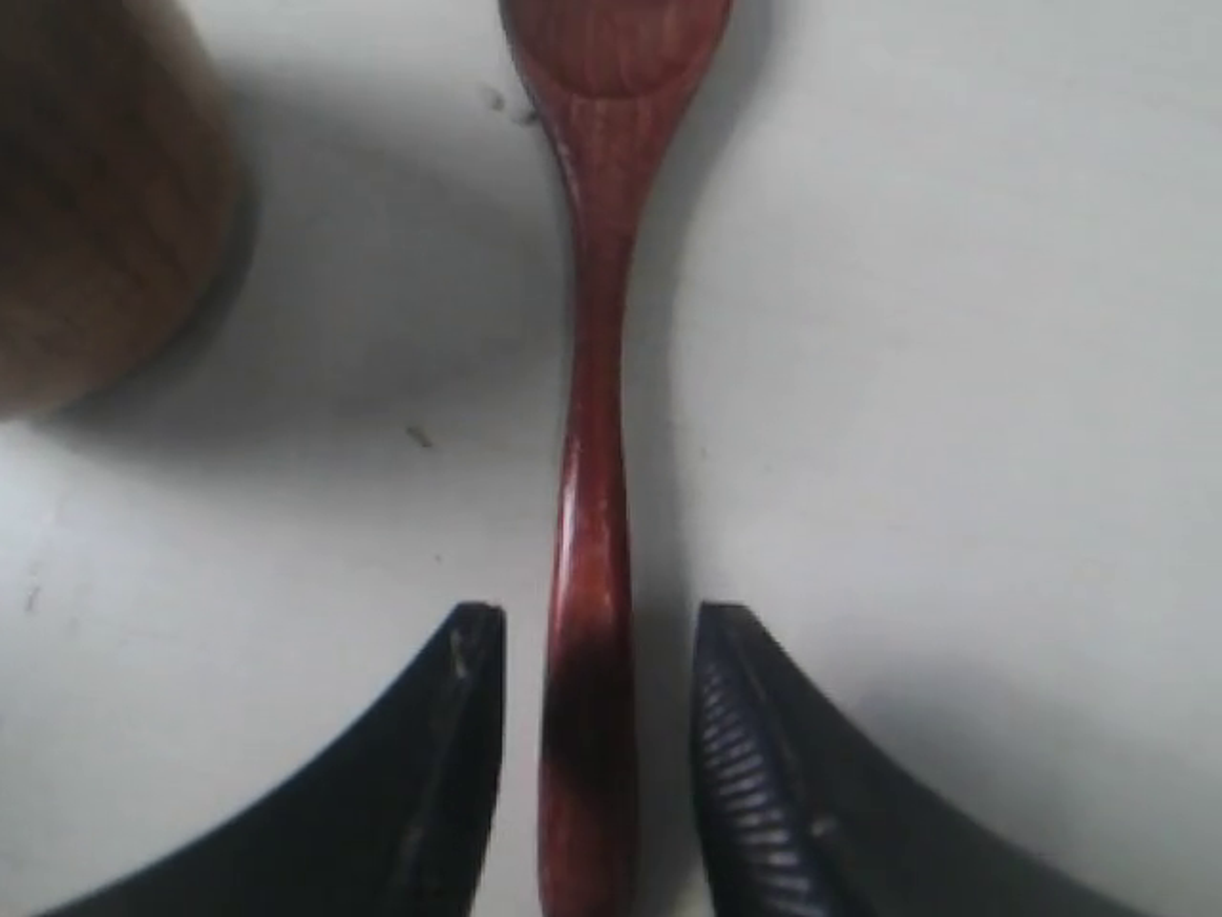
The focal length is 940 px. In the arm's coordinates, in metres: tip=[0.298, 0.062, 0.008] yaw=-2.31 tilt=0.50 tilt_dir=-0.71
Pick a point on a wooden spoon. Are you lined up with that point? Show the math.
Wooden spoon: at (613, 67)
Where the gripper would land: (604, 655)
Gap right in the image ~ 0.000 m
Gap up in the image ~ 0.093 m
Image right, in the arm's axes = (cos(yaw), sin(yaw)) = (cos(-2.31), sin(-2.31)) = (-0.674, -0.739)
Image up, in the arm's axes = (-sin(yaw), cos(yaw)) = (0.739, -0.674)
Move = gap right * image right + gap up * image up = 0.000 * (-0.674, -0.739) + 0.093 * (0.739, -0.674) = (0.069, -0.063) m
Goal = tip + move = (0.298, 0.062) + (0.069, -0.063) = (0.367, -0.001) m
Length of the move = sqrt(0.069**2 + (-0.063)**2) = 0.093 m
Lined up (within 0.02 m)? 0.093 >= 0.02, so no
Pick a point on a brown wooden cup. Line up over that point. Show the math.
Brown wooden cup: at (121, 182)
Where the gripper would land: (604, 655)
Gap right in the image ~ -0.058 m
Gap up in the image ~ 0.057 m
Image right, in the arm's axes = (cos(yaw), sin(yaw)) = (cos(-2.31), sin(-2.31)) = (-0.674, -0.739)
Image up, in the arm's axes = (-sin(yaw), cos(yaw)) = (0.739, -0.674)
Move = gap right * image right + gap up * image up = -0.058 * (-0.674, -0.739) + 0.057 * (0.739, -0.674) = (0.081, 0.004) m
Goal = tip + move = (0.298, 0.062) + (0.081, 0.004) = (0.379, 0.066) m
Length of the move = sqrt(0.081**2 + 0.004**2) = 0.081 m
Lined up to begin with (within 0.02 m)? 0.081 >= 0.02, so no
